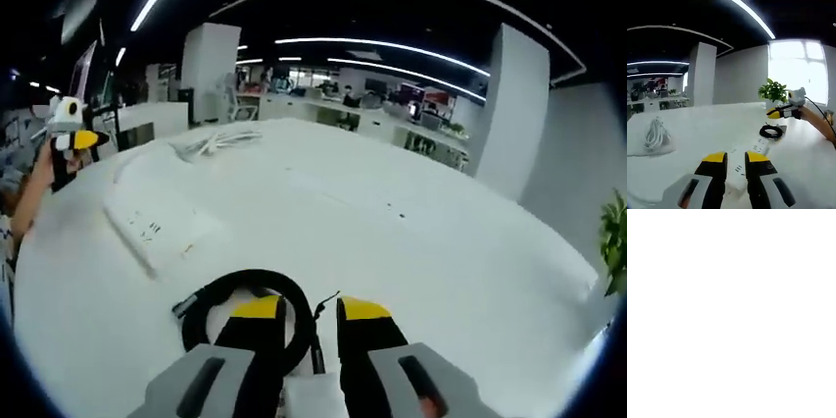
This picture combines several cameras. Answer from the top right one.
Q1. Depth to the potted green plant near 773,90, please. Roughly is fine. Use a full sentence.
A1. The distance from the camera to the potted green plant near 773,90 is 91 centimetres.

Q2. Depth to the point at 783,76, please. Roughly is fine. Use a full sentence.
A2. The distance from the camera to the point at 783,76 is 206 centimetres.

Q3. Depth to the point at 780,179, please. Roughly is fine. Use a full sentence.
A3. The distance from the camera to the point at 780,179 is 4 centimetres.

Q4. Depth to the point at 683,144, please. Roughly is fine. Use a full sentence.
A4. The distance from the camera to the point at 683,144 is 24 centimetres.

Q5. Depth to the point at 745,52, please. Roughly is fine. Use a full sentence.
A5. The distance from the camera to the point at 745,52 is 278 centimetres.

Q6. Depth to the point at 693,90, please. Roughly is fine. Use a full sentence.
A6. The distance from the camera to the point at 693,90 is 246 centimetres.

